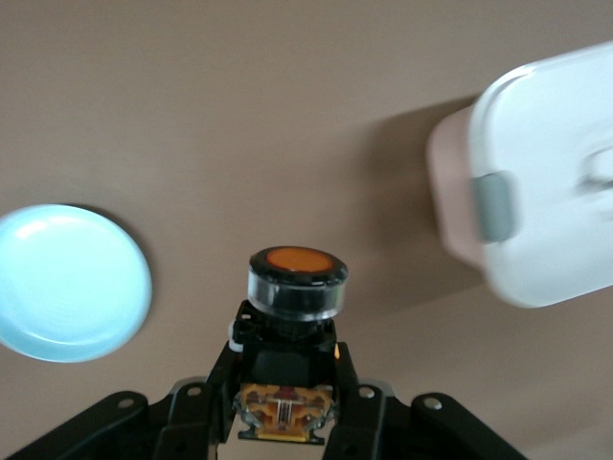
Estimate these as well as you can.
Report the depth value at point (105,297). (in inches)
17.2 in.
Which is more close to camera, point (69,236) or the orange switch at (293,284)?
It looks like the orange switch at (293,284) is nearer.
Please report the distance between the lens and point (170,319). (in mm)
Its depth is about 462 mm.
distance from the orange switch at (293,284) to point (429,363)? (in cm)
approx 49.2 cm
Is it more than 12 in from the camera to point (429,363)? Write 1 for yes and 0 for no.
1
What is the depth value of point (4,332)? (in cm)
It's 41.9 cm away.
